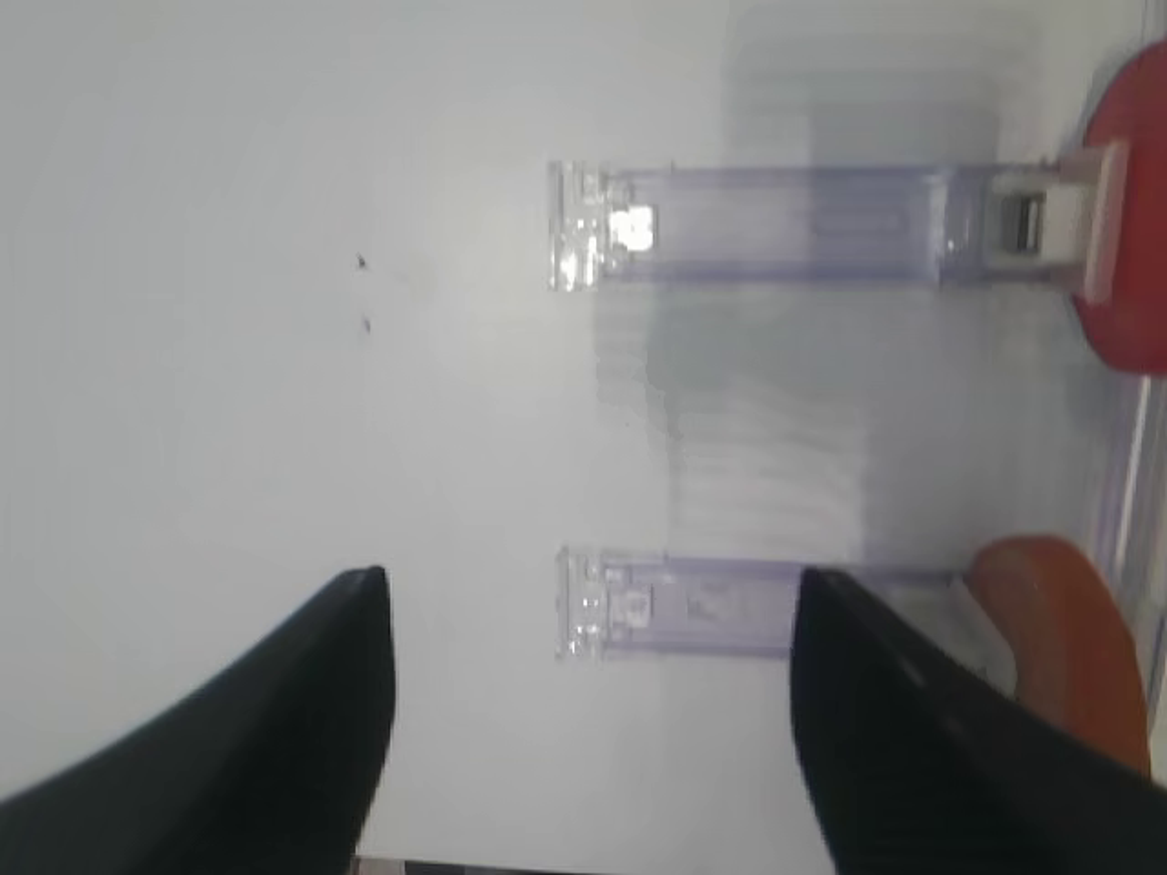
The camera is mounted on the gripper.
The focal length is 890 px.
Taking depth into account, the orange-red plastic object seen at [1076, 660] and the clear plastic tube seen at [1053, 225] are 10 centimetres apart.
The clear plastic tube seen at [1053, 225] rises 5 centimetres from the table.
